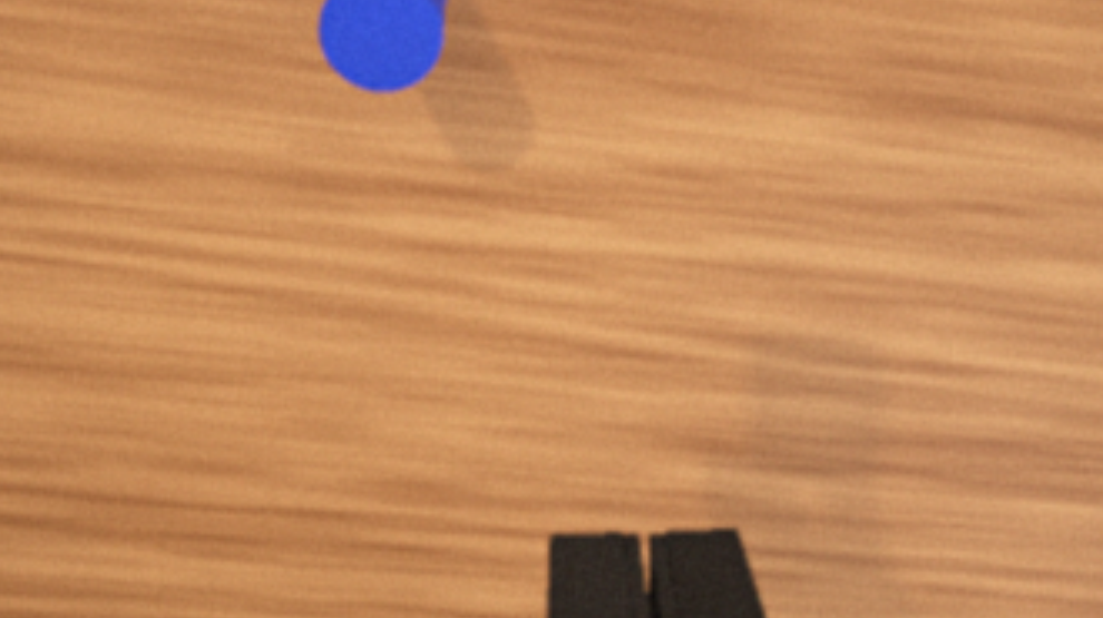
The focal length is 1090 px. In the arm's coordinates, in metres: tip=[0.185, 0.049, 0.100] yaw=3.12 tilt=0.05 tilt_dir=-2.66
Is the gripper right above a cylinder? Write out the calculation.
Cylinder: pixel (389, 5)
Spot straight below the gripper: (541, 84)
Gap right in the image: about -0.033 m
Gap up in the image: about 0.040 m
Image right, in the arm's axes = (cos(yaw), sin(yaw)) = (cos(3.12), sin(3.12)) = (-1.000, 0.022)
Image up, in the arm's axes = (-sin(yaw), cos(yaw)) = (-0.022, -1.000)
Move = gap right * image right + gap up * image up = -0.033 * (-1.000, 0.022) + 0.040 * (-0.022, -1.000) = (0.032, -0.041) m
Target = tip + move = (0.185, 0.049) + (0.032, -0.041) = (0.217, 0.008) m
Length of the move = sqrt(0.032^2 + (-0.041)^2) = 0.052 m
Lined up (within 0.02 m)? 0.052 >= 0.02, so no
